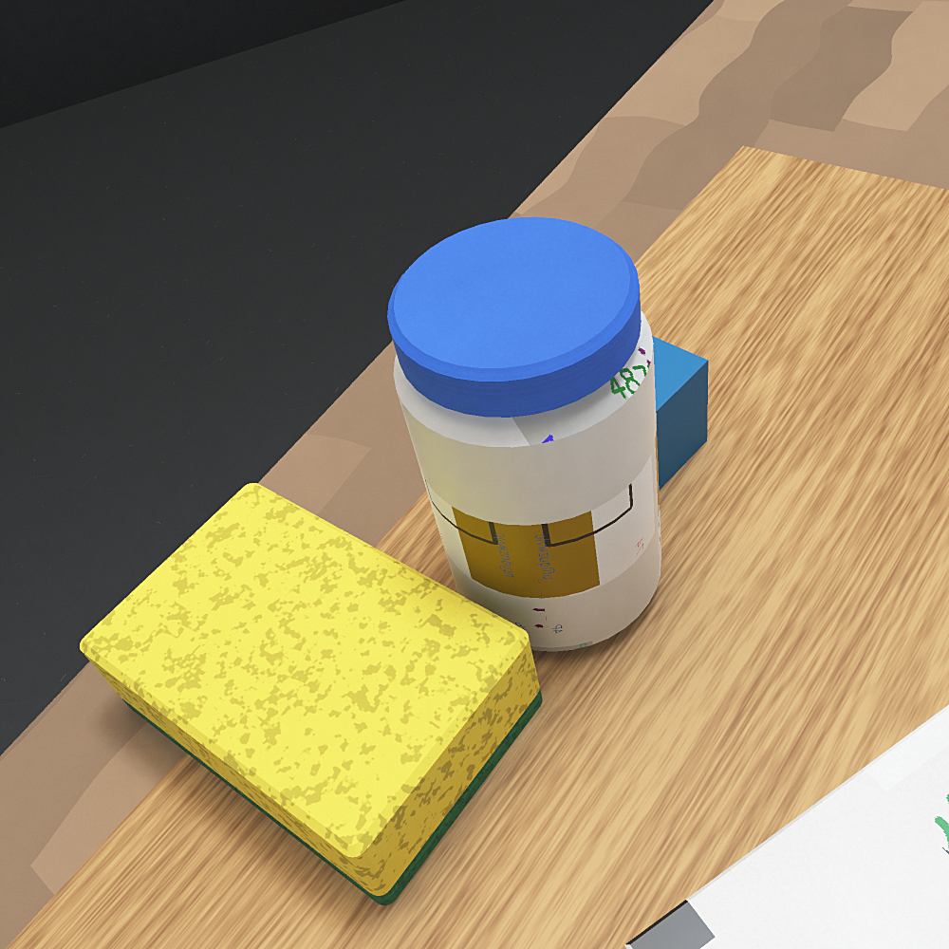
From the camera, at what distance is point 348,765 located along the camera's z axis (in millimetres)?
245

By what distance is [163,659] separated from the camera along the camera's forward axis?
27.5 centimetres

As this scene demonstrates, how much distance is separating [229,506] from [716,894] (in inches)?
7.18

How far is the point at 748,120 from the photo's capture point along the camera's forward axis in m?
0.472

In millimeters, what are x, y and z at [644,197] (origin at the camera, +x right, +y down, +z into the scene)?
(75, -122, 444)

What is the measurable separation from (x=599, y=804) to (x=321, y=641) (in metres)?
0.085

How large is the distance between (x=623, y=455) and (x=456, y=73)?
7.300 feet

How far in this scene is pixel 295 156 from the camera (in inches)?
84.38

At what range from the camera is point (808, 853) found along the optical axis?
197mm

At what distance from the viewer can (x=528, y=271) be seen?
235 mm

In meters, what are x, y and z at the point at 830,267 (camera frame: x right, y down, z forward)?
(0.139, -0.081, 0.392)

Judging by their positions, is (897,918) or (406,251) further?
(406,251)

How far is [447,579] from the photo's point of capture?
0.322 m

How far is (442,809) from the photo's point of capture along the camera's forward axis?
0.258 m

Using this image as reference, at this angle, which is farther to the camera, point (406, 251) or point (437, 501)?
point (406, 251)

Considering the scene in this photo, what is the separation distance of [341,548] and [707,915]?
5.64 inches

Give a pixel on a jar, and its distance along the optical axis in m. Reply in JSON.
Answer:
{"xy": [535, 423], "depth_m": 0.226}
